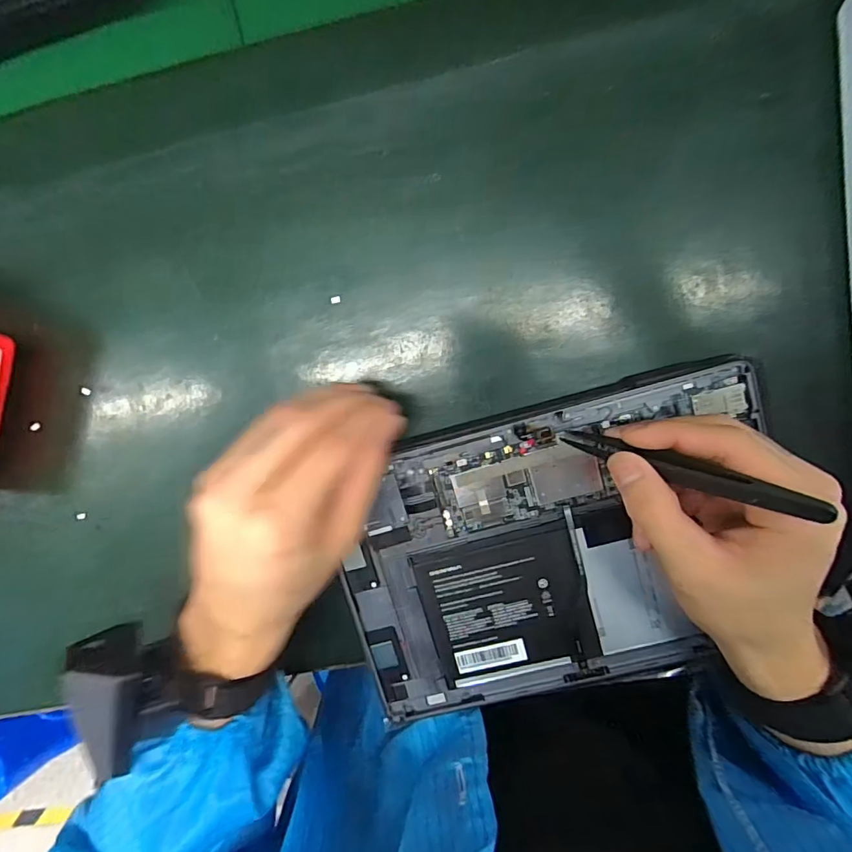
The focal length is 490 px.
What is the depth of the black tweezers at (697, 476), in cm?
22.2
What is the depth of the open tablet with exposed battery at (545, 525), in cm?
29.1
